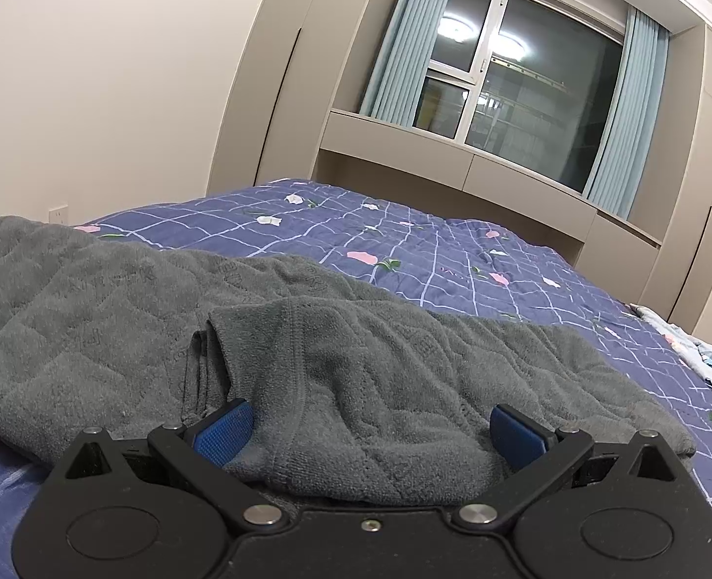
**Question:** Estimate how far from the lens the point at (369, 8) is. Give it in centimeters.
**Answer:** 145.7 centimeters.

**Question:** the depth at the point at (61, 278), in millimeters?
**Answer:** 173 millimeters.

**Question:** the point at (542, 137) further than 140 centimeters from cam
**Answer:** Yes.

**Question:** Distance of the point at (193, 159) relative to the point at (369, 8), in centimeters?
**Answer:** 115.9 centimeters.

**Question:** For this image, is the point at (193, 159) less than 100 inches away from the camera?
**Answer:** Yes.

